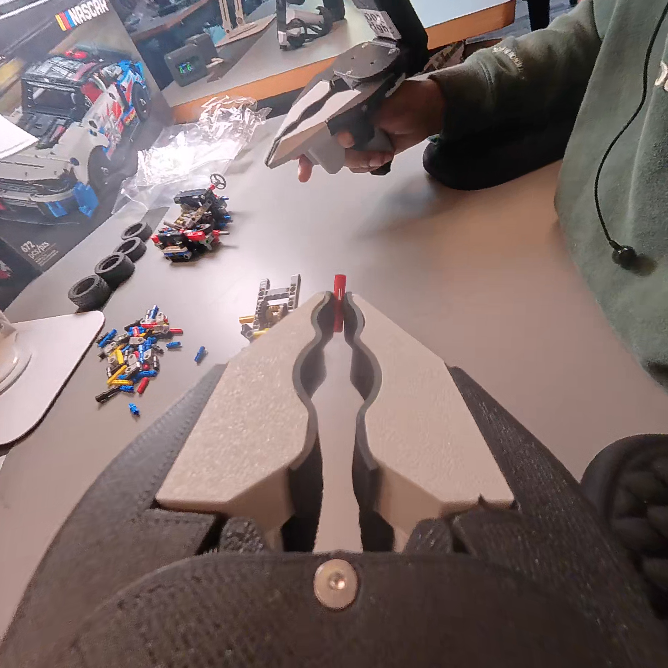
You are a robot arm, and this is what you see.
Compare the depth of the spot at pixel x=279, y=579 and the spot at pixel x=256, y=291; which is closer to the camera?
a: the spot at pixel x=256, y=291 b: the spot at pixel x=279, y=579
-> b
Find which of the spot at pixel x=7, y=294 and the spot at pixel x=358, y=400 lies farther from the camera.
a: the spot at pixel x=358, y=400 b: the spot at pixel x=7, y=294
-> b
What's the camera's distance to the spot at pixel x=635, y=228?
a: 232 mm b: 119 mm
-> a
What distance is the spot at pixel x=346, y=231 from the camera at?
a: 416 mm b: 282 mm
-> a
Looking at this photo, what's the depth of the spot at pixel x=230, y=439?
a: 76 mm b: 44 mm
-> a
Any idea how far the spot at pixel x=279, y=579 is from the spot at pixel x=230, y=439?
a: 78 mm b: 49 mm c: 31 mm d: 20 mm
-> c
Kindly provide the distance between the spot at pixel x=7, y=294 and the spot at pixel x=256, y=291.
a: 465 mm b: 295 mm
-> a
